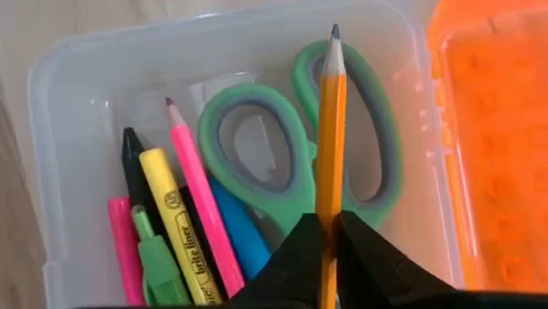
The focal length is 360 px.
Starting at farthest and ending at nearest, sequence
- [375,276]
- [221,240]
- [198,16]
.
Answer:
[198,16] → [221,240] → [375,276]

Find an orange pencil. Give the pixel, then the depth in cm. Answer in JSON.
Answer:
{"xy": [328, 141], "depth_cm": 10.1}

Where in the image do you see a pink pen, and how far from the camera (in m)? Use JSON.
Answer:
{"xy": [199, 196], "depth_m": 0.132}

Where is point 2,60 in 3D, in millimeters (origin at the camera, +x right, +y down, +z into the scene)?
(-118, -41, 162)

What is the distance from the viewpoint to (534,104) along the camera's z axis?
13.8cm

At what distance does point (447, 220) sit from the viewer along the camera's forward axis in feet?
0.39

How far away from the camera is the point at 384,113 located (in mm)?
138

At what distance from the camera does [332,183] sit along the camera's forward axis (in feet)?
0.33

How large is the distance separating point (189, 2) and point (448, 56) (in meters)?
0.11

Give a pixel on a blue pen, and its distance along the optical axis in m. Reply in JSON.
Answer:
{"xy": [241, 231], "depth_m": 0.134}

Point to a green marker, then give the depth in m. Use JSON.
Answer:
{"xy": [156, 259], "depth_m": 0.132}

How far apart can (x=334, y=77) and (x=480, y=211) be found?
0.287ft

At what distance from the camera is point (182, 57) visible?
0.15 m

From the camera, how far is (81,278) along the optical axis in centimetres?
15.4

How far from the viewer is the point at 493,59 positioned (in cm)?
14.0

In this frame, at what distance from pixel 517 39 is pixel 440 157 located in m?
0.06

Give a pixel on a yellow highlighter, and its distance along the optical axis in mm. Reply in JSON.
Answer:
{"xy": [176, 222], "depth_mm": 132}

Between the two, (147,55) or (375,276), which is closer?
(375,276)

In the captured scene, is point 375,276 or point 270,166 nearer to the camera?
point 375,276

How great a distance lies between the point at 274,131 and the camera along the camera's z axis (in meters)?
0.14

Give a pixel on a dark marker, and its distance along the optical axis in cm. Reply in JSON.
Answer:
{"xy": [136, 164], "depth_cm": 14.4}

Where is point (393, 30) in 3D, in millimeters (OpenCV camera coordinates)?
(48, -49, 143)
